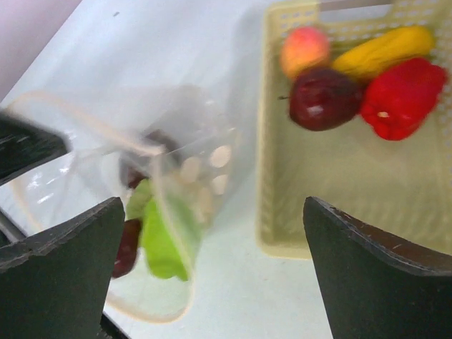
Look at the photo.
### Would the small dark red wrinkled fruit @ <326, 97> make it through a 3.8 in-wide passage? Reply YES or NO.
YES

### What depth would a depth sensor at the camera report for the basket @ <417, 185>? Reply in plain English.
The camera is separated from the basket @ <417, 185> by 13.8 in.

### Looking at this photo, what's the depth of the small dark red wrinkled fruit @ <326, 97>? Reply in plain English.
As far as I can tell, the small dark red wrinkled fruit @ <326, 97> is 13.3 in from the camera.

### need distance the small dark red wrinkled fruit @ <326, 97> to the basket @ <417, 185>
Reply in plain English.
From the small dark red wrinkled fruit @ <326, 97> to the basket @ <417, 185> it is 5.8 in.

